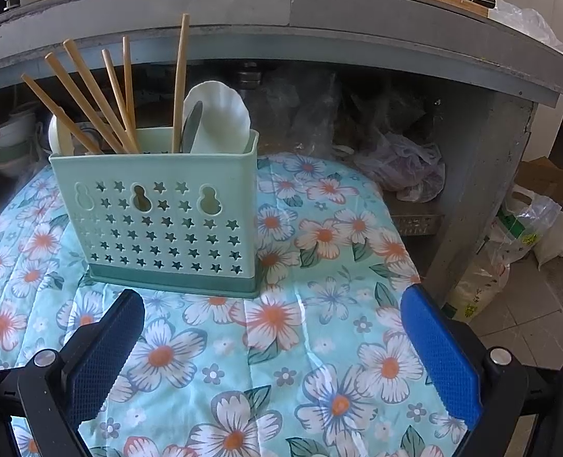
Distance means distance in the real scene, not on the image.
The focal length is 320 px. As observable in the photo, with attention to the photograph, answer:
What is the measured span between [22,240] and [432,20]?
23.85 inches

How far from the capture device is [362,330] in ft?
0.927

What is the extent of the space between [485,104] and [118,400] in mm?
673

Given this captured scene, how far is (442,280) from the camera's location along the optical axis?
0.754 m

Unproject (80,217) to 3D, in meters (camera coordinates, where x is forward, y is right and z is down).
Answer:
(0.258, -0.189, -0.007)

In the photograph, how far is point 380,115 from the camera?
65.7cm

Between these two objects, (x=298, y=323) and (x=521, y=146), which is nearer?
(x=298, y=323)

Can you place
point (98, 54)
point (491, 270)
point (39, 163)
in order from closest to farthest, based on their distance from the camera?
1. point (98, 54)
2. point (39, 163)
3. point (491, 270)

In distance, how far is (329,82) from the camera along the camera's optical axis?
591 mm

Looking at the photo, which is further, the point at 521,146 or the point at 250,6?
the point at 521,146

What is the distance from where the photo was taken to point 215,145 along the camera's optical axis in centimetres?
25.9

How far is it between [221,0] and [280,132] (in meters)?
0.335

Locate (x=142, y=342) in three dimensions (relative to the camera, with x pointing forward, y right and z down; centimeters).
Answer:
(24.3, -11.7, 9.9)

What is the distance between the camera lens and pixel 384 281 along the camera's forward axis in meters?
0.330

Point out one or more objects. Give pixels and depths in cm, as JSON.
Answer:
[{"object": "star-perforated plastic utensil holder", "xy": [165, 218], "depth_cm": 25.3}, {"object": "quilted floral cloth", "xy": [222, 379], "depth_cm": 23.1}]

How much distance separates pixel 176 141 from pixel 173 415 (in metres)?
0.222

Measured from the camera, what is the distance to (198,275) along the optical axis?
291mm

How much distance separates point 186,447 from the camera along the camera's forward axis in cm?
18.5
